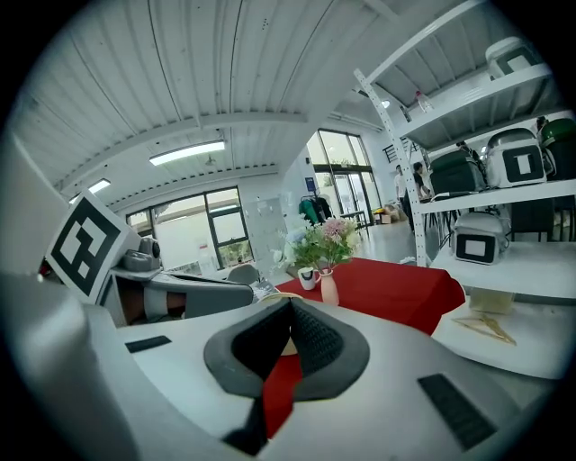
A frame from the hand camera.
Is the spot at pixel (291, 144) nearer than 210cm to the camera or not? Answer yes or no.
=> No
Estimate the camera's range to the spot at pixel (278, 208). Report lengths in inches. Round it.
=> It's 133in away.
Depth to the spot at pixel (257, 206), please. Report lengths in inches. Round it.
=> 127in or so.
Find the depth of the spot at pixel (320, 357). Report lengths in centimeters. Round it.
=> I'd estimate 7cm.
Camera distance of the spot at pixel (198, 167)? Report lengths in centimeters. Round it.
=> About 274cm.
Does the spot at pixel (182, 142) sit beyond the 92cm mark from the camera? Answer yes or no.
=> Yes
